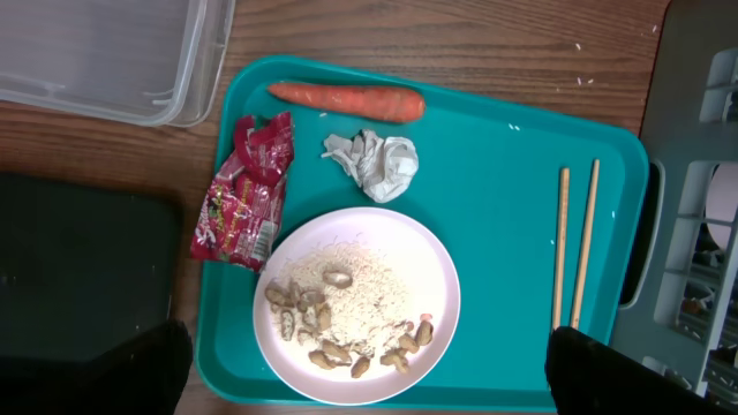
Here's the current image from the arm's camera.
### Need to align with the carrot: what's my horizontal and vertical correction?
left: 2.0 cm / up: 1.7 cm

### fingers to the tissue how far
~22.2 cm

### How far must I push the gripper forward so the fingertips line up with the teal tray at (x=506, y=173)?
~27.0 cm

### From the wrist camera view, how far is the red wrapper from the fingertips?
~23.3 cm

### Relative to where the hand is now, is the teal tray left or right?
right

### please estimate depth for the carrot
~30.4 cm

